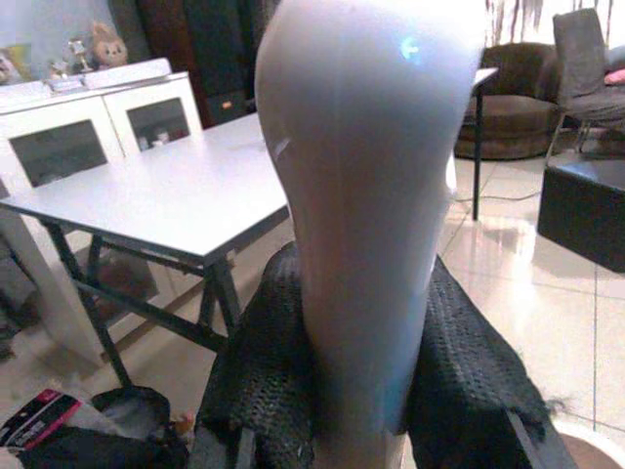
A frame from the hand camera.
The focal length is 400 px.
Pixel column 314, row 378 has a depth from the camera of 6.6cm.
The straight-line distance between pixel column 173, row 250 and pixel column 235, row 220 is 9.5cm.
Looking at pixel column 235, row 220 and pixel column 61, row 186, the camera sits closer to pixel column 235, row 220.
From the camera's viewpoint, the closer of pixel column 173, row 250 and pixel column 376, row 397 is pixel column 376, row 397.
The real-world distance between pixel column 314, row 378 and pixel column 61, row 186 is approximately 99.1cm.
